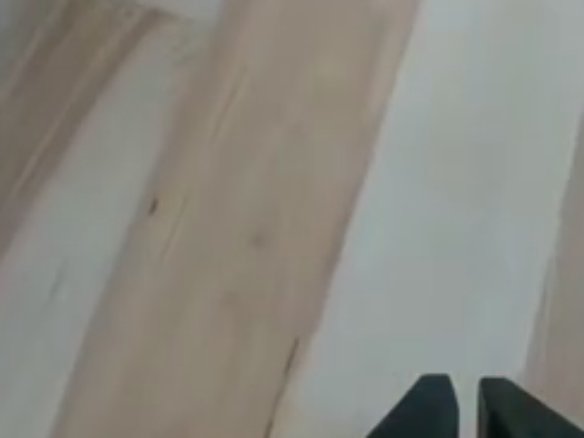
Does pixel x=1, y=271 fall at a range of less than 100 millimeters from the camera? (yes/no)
No.
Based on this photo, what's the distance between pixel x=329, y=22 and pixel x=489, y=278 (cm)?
7.7 centimeters.
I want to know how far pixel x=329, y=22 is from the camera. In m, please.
0.202 meters.
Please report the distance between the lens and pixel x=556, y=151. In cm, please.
18.8 centimeters.
